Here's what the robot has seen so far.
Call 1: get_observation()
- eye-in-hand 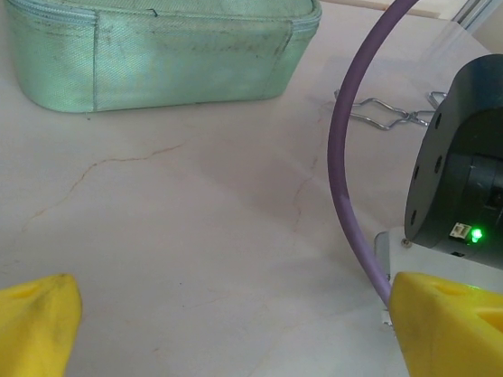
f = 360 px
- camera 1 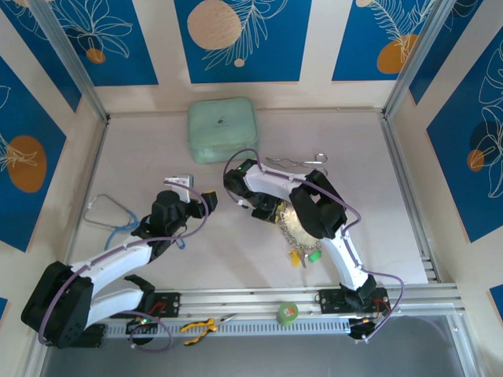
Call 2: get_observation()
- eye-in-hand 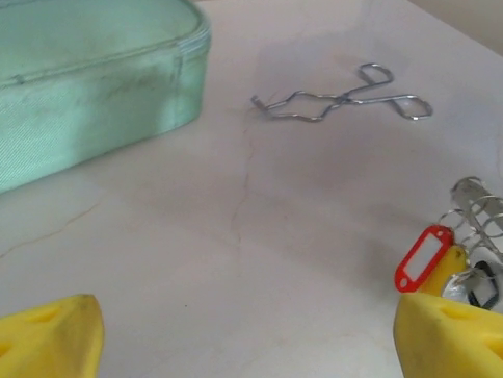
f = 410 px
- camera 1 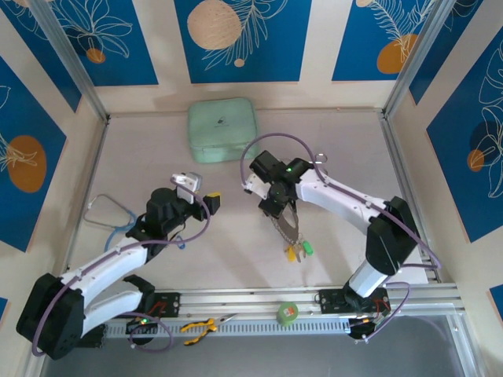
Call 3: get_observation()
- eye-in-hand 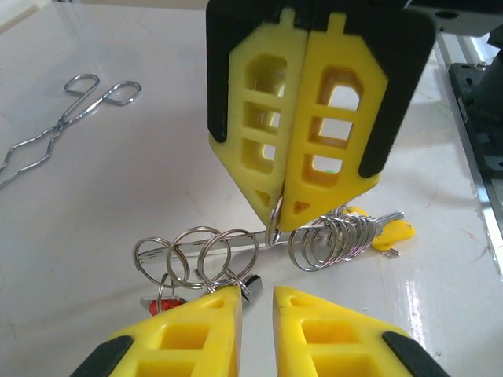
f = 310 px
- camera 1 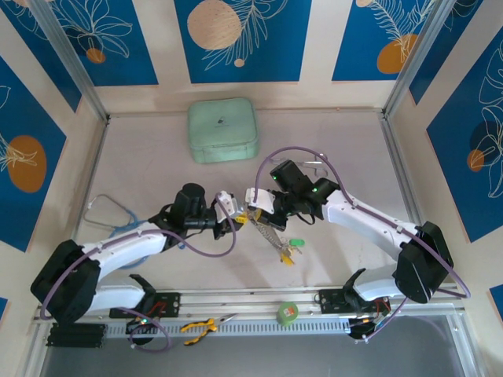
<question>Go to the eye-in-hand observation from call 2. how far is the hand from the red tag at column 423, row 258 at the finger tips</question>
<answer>I'd put it at 19.9 cm.</answer>
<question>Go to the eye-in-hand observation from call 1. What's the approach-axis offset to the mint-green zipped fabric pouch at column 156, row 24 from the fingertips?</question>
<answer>18.7 cm along the approach axis.</answer>
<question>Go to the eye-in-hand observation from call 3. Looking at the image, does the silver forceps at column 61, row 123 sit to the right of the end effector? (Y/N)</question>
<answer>N.</answer>
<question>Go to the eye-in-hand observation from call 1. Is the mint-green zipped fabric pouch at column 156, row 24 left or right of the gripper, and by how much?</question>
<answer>Roughly 5.2 cm left.</answer>
